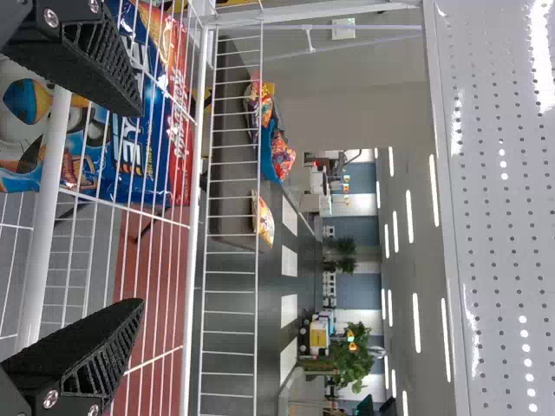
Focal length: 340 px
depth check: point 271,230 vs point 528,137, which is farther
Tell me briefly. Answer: Point 271,230, it's more distant.
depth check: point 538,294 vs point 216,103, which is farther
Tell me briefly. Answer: Point 216,103, it's more distant.
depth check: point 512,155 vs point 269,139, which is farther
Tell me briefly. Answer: Point 269,139, it's more distant.
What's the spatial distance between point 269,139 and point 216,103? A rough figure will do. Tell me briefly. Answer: 0.42 meters or so.
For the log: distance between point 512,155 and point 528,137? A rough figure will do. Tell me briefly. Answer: That's roughly 0.03 meters.
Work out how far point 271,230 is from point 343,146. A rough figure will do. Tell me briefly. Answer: About 1.00 meters.
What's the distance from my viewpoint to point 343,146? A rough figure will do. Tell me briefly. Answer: It's roughly 2.27 meters from the lens.
